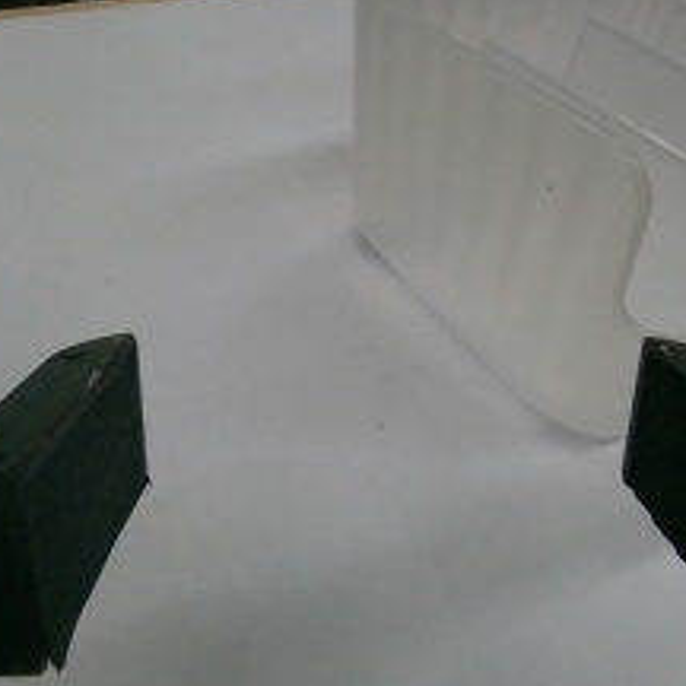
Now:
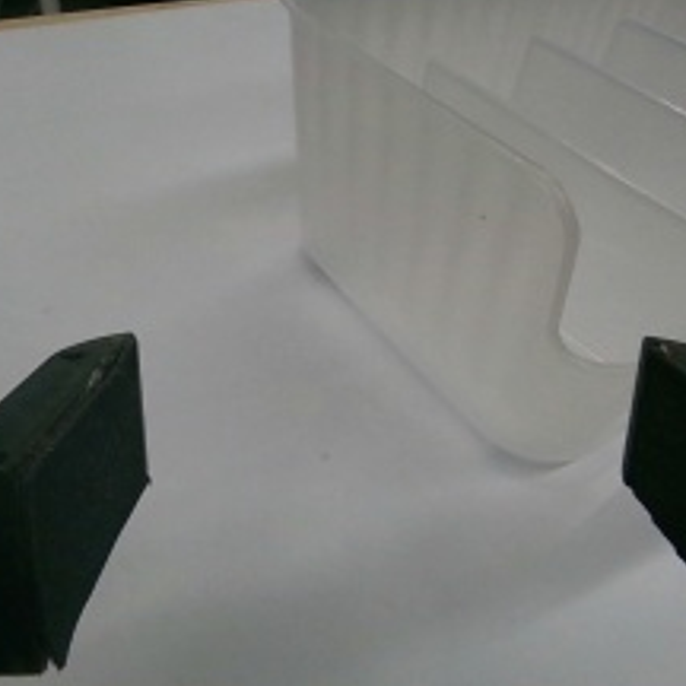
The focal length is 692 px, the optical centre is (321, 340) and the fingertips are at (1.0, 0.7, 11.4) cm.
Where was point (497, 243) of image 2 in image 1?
[564, 215]
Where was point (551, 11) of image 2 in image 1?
out of view
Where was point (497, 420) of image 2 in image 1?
[551, 394]
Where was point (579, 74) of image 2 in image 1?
[635, 54]
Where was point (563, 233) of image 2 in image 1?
[636, 202]
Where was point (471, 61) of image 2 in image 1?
[526, 40]
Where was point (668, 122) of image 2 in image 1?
out of view
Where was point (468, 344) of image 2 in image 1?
[526, 317]
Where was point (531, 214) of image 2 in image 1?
[603, 183]
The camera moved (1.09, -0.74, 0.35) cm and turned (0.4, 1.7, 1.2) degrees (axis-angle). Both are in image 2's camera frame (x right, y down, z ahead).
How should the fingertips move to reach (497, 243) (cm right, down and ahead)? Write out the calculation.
In image 1: (564, 215)
Lens distortion: small
Without the rotation = (564, 215) rotated by (-0.4, -1.7, -1.2) degrees = (538, 216)
Disparity in x = 538 − 497 = 41 px
Pixels from centre = 538 − 321 = 217 px
Depth = (focal length × move right − pixels from centre × move ahead) ÷ disparity = (692 × 1.09 − 217 × 0.35) ÷ 41 = (754.28 − 75.95) ÷ 41 = 678.33 ÷ 41 = 16.5 cm
Right of the camera = (x − centre x) × depth ÷ focal length = (497 − 321) × 16.5 ÷ 692 = 4.2 cm
Down from the camera = (y − centre y) × depth ÷ focal length = (243 − 340) × 16.5 ÷ 692 = -2.3 cm
From the fingertips = (right, down, depth) − fingertips = (4.2, -2.3, 16.5) − (1.0, 0.7, 11.4) = (3.2, -3.0, 5.1) cm
If I closed now, would that point be between the fingertips? no
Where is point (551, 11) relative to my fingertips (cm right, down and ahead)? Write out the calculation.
In image 1: out of view, so can't triangulate
Depth by eye ≈ 27.1 cm
Right of the camera = (x − centre x) × depth ÷ focal length = (551 − 321) × 27.1 ÷ 692 = 9.0 cm
Down from the camera = (y − centre y) × depth ÷ focal length = (11 − 340) × 27.1 ÷ 692 = -12.9 cm
From the fingertips = (right, down, depth) − fingertips = (9.0, -12.9, 27.1) − (1.0, 0.7, 11.4) = (8.0, -13.6, 15.7) cm
If I closed now, would that point be between the fingertips? no
